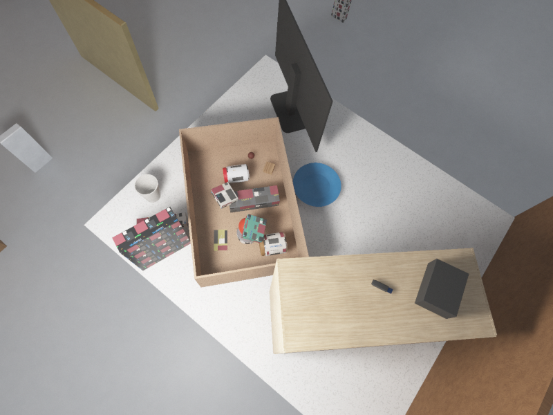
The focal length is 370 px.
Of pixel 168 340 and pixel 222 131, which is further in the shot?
pixel 168 340

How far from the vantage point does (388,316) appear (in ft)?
2.98

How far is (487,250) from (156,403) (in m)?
1.78

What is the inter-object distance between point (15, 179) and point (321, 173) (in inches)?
79.60

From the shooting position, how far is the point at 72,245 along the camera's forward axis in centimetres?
224.9

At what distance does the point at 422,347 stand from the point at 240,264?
0.74 meters

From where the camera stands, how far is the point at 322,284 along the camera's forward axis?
929 millimetres

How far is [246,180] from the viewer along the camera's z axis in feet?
5.11

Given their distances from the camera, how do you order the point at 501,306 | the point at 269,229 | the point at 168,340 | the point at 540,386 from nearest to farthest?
the point at 540,386, the point at 501,306, the point at 269,229, the point at 168,340

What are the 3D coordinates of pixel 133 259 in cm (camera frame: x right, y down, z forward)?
(-49.3, 17.9, 128.0)

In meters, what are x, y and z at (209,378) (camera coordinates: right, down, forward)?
(-0.362, 0.929, 2.023)

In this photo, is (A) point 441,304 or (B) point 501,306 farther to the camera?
(B) point 501,306

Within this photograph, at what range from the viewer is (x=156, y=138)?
2.56 meters

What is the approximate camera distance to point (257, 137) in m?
1.62

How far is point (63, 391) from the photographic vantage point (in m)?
1.96

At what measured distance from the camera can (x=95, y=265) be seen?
2.21 m

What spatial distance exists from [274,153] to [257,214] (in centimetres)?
29.4

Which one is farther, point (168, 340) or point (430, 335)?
point (168, 340)

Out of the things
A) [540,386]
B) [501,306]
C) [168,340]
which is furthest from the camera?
[168,340]

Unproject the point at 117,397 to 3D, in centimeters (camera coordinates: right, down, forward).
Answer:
(-84.1, 100.1, 196.4)

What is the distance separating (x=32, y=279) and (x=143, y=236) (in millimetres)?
1417

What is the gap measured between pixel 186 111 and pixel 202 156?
1179 millimetres

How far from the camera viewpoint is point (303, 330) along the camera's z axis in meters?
0.89
